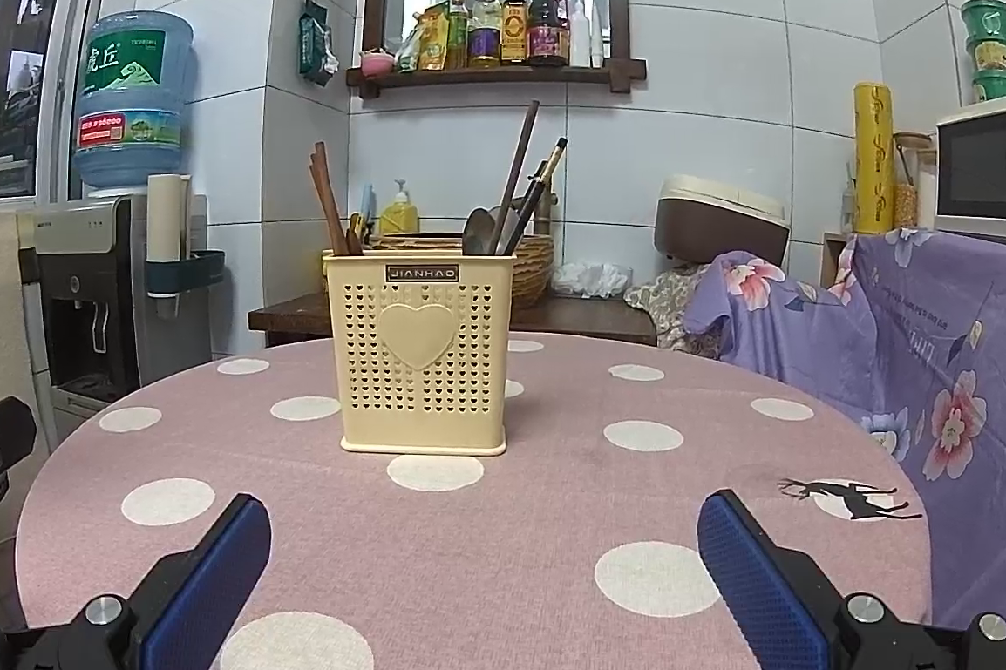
the cream perforated utensil holder seen at x=421, y=321 camera range (cm): 38.7
the cream perforated utensil holder seen at x=421, y=321 width, estimated (cm): 13.0
